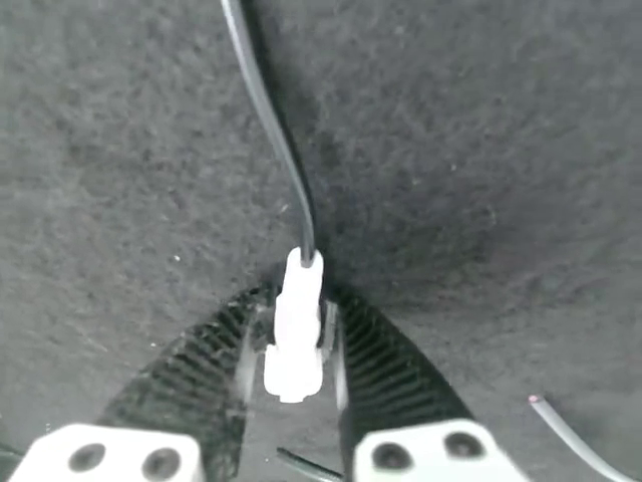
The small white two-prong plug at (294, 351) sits 4.4 inches from the camera.
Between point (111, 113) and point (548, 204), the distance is 3.2 inches.
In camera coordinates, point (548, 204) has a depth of 3.4 inches.
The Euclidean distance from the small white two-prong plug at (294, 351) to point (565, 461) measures 4.7 inches.
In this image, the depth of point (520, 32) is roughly 2.6 inches.
